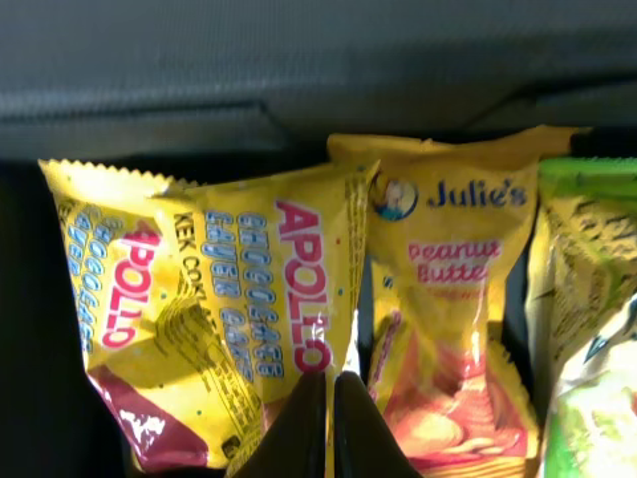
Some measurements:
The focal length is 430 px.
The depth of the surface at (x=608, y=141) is 0.110 m.
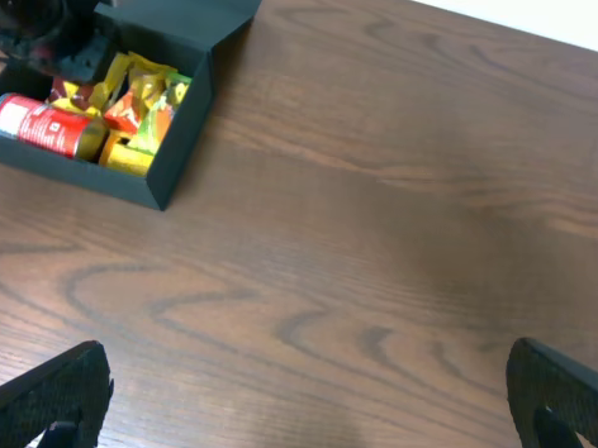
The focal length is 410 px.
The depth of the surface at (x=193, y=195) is 0.492 m.
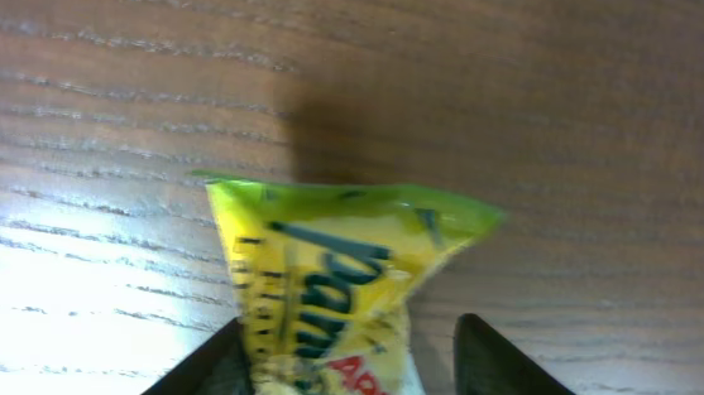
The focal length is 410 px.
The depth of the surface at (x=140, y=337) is 0.110 m.
